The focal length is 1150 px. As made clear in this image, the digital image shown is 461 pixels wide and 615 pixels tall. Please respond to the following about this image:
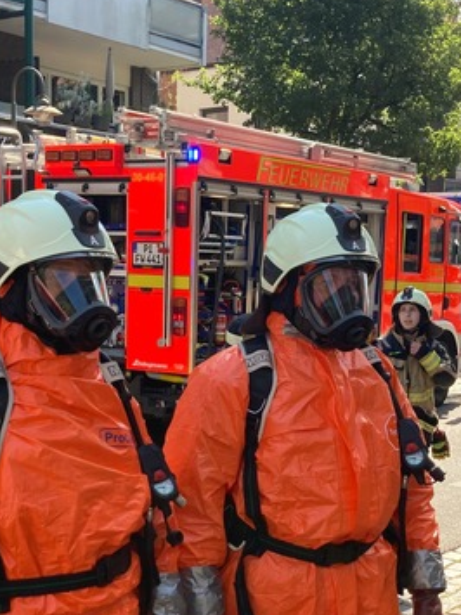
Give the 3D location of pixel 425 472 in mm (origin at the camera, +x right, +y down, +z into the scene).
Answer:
(540, 456, 3160)

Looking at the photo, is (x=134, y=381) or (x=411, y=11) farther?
(x=411, y=11)

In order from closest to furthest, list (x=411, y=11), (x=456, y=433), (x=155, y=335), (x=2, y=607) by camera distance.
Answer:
1. (x=2, y=607)
2. (x=155, y=335)
3. (x=456, y=433)
4. (x=411, y=11)

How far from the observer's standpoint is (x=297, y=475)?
288 cm

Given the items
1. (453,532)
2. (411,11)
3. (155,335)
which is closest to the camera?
(453,532)

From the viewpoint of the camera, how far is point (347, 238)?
3.06 meters

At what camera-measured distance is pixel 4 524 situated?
8.02 feet

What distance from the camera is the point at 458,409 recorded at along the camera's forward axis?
14996 millimetres

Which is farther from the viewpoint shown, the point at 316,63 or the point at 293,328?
the point at 316,63

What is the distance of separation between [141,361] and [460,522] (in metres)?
3.36

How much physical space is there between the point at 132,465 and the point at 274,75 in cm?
1885

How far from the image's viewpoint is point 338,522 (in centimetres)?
285

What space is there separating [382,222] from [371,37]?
7.91m

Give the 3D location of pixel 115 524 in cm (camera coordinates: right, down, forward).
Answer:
(-26, 49, 256)

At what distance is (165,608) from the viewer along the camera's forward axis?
8.95 feet

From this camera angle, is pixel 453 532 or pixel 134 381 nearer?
pixel 453 532

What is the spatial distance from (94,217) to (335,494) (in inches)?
35.7

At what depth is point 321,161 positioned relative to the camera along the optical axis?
12.0 metres

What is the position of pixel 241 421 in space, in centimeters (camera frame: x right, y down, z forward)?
(3, 29, 290)

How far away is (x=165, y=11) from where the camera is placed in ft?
73.6

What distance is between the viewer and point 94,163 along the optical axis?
10.6 meters

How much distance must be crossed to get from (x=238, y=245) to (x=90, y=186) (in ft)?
4.74

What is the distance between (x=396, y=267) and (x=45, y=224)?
11310 millimetres
